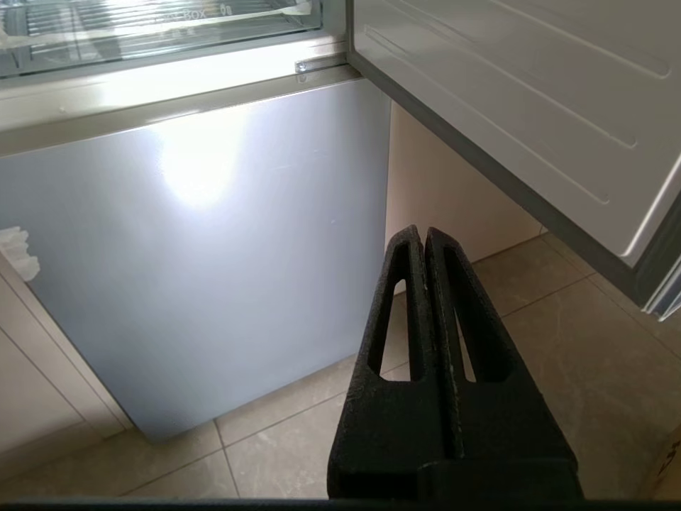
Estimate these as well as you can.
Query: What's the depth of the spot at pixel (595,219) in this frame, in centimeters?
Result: 40.3 cm
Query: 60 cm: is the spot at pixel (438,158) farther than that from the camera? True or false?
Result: True
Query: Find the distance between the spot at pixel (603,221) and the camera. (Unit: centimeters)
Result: 39.6 cm
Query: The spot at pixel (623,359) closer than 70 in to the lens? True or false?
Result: True
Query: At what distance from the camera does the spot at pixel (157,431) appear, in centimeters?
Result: 109.3 cm
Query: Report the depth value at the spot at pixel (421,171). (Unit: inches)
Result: 40.8 in
